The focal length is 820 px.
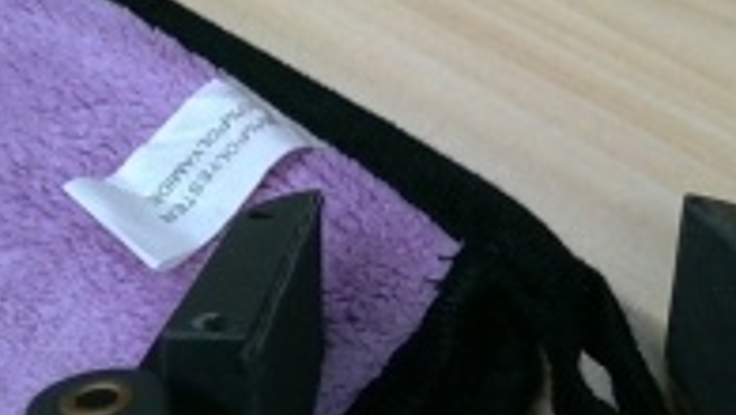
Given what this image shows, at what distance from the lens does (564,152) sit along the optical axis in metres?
0.129

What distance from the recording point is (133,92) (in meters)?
0.131

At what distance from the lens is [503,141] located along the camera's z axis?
0.131m

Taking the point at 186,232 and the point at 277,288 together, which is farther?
the point at 186,232

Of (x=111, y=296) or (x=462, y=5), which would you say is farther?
(x=462, y=5)

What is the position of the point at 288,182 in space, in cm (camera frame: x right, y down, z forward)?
(-1.1, -0.4, 12.1)

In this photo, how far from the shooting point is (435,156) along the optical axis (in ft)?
0.402

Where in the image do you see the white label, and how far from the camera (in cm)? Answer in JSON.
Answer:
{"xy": [190, 175], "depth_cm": 11.9}

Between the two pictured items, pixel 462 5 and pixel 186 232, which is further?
pixel 462 5

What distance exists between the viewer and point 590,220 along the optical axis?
0.400ft

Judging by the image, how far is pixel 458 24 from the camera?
0.146 metres

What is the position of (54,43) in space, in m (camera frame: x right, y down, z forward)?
(-0.052, -0.028, 0.140)

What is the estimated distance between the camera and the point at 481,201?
116 millimetres

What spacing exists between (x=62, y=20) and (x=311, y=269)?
82 mm

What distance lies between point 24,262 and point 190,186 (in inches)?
1.01

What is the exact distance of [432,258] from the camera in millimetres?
113

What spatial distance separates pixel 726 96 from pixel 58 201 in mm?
106

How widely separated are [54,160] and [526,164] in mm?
72
